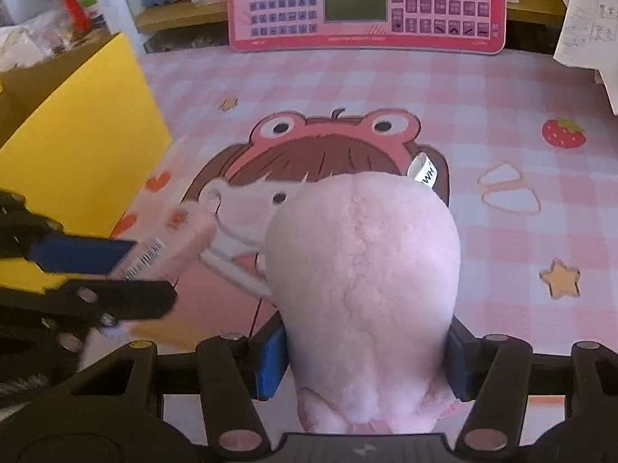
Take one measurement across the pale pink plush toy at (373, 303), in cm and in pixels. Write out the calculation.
Physical size ≈ 5.4 cm
Endpoints: (275, 303), (455, 303)
Size in pixels = 455 − 275 = 180 px
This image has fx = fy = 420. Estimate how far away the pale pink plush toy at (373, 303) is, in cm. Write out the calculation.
Distance from the camera = focal length × physical size / size in pixels = 420 × 5.4 / 180 = 12.6 cm
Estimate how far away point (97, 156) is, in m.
0.270
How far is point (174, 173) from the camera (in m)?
0.329
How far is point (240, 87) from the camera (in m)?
0.408
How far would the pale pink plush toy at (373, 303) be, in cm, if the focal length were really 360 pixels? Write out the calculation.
Distance from the camera = focal length × physical size / size in pixels = 360 × 5.4 / 180 = 10.8 cm
